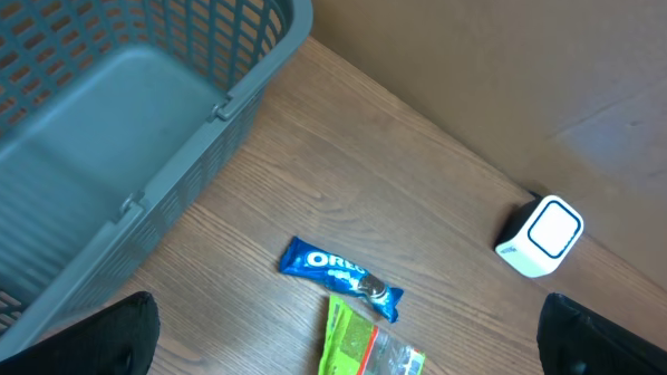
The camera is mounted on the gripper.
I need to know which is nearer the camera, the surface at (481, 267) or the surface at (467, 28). the surface at (467, 28)
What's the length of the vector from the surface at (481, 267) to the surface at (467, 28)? 39.4 centimetres
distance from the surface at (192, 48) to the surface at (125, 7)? 9.3 centimetres
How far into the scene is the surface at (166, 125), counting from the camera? 54.6 centimetres
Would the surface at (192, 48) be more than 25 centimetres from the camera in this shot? yes
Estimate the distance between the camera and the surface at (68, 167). 49.6 centimetres
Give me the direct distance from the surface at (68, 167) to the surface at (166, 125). 13.7 centimetres
